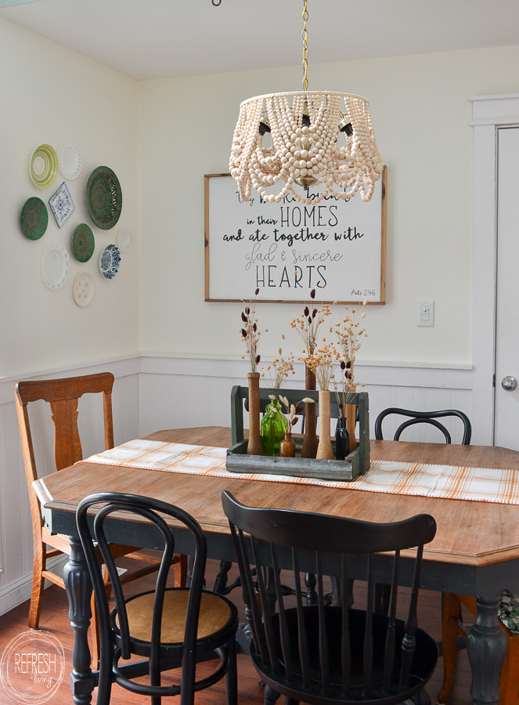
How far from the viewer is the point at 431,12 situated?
8.88 feet

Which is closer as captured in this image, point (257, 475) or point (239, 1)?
point (257, 475)

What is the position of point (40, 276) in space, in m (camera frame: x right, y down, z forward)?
(-0.98, -0.34, 3.04)

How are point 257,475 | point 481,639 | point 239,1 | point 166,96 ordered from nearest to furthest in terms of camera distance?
1. point 481,639
2. point 257,475
3. point 239,1
4. point 166,96

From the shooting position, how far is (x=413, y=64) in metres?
3.24

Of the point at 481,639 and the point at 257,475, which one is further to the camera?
the point at 257,475

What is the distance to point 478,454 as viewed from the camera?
2.44 meters

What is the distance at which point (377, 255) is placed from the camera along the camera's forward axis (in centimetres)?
337

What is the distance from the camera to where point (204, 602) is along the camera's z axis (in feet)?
6.59

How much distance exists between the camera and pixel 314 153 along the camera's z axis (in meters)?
1.86

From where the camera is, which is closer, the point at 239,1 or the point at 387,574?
the point at 387,574

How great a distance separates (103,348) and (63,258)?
1.84 ft

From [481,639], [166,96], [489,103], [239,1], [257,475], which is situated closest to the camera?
[481,639]

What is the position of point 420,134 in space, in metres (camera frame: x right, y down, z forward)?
(0.77, -1.05, 3.26)

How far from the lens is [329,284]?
3455mm

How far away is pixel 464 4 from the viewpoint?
262 cm

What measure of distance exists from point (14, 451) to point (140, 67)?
6.63 feet

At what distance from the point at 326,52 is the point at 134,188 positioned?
4.15ft

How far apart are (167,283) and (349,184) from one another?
1.93 meters

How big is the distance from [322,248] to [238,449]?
5.07 feet

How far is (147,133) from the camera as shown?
375 cm

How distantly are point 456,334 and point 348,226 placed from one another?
0.75 metres

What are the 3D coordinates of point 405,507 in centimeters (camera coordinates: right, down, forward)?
(39, 42, 182)
